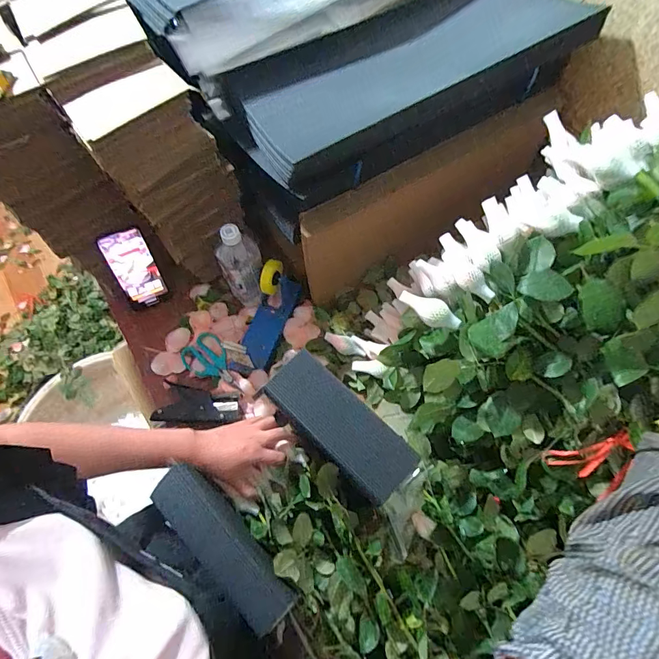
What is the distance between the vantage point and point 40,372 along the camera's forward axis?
1636 millimetres

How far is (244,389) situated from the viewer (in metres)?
0.708

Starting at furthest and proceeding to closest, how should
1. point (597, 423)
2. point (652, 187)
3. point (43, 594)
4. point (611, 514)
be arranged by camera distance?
point (597, 423) → point (652, 187) → point (611, 514) → point (43, 594)

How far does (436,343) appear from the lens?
580mm

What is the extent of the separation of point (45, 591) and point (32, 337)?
5.949ft

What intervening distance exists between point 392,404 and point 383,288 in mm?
253

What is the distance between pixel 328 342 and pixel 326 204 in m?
0.245

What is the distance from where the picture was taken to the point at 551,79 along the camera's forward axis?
2.294 feet

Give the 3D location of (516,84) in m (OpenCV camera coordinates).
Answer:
(0.305, -0.401, 0.659)

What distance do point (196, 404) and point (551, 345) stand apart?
0.560 m

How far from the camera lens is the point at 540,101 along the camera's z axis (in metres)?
0.738

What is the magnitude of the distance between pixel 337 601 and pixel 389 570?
94mm

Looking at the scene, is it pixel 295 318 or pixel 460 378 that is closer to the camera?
pixel 460 378

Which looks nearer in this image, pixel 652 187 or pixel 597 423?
pixel 652 187

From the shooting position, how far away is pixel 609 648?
27.3cm

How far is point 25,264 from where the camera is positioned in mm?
1876

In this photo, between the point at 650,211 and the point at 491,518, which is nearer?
the point at 650,211

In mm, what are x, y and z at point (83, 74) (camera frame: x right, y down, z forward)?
(-311, -322, 509)

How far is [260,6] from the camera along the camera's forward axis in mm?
543

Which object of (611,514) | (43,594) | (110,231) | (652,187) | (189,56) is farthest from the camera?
(110,231)

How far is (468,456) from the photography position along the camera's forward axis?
1.994 ft

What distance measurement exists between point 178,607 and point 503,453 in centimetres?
45.9

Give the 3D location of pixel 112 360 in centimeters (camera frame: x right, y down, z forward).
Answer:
(-68.7, 9.8, 127.8)
